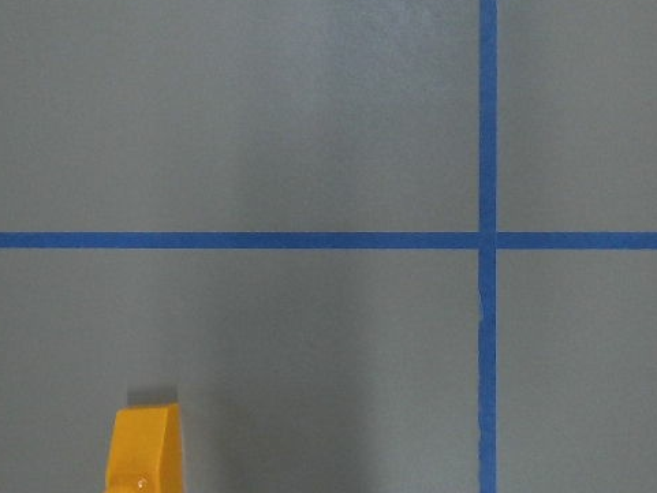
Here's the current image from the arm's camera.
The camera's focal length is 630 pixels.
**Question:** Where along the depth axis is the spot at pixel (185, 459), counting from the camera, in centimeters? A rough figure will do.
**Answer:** 37 cm

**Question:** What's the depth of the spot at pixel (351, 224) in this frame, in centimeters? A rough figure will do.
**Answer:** 37 cm

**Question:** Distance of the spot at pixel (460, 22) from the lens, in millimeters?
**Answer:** 377 mm

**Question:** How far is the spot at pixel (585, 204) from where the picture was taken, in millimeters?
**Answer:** 361 mm

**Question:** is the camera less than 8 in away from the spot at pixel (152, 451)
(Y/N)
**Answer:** N

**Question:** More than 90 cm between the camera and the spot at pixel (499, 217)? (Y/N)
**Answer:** N

